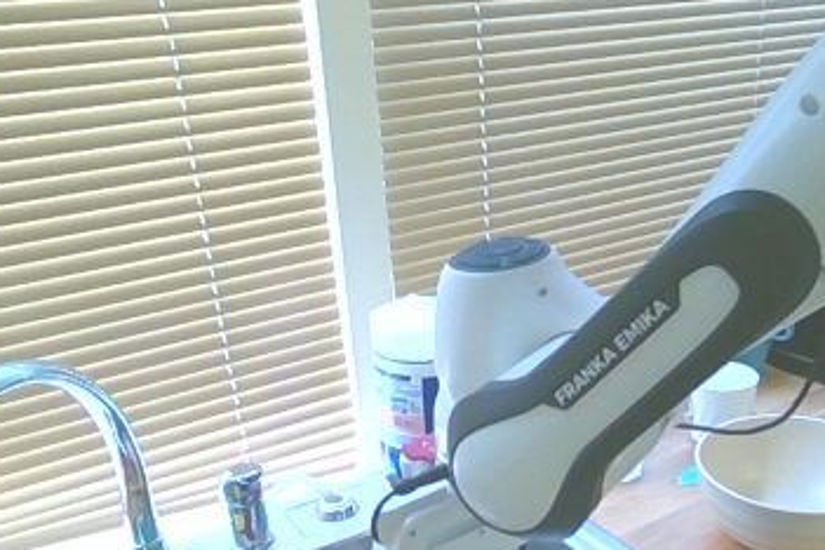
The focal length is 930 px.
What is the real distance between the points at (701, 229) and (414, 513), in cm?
31.7
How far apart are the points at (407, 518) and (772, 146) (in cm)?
35.7
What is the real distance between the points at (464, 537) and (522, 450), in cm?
20.9
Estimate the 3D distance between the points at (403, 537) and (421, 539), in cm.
1.8
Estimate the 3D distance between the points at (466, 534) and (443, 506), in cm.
4.1
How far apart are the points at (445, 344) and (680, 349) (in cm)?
21.2
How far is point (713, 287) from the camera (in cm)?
42.7
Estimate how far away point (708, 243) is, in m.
0.422
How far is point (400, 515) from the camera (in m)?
0.656
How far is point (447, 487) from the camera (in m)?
0.678
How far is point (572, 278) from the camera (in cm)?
60.1
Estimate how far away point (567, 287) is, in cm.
59.1
